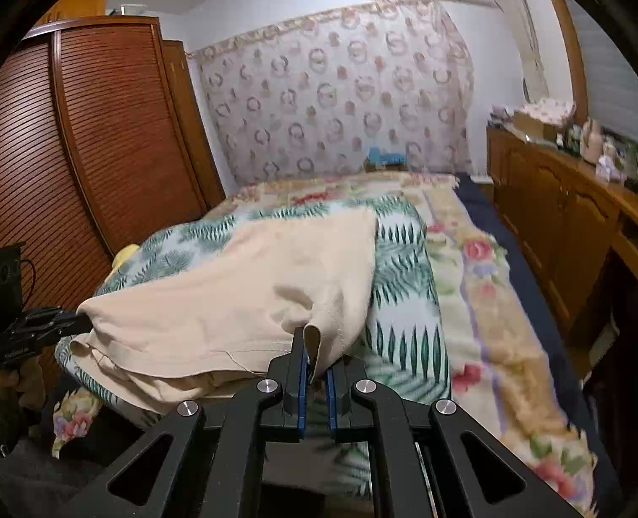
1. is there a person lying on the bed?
no, nobody's on it
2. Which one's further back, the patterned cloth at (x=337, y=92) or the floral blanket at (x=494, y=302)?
the patterned cloth
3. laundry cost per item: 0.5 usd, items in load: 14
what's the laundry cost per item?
0.5 usd
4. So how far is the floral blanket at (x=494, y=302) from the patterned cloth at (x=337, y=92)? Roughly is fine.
They're about 6 feet apart.
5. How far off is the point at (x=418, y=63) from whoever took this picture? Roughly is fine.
5 feet from the camera.
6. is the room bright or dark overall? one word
bright
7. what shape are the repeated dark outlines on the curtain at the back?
roughly round rings
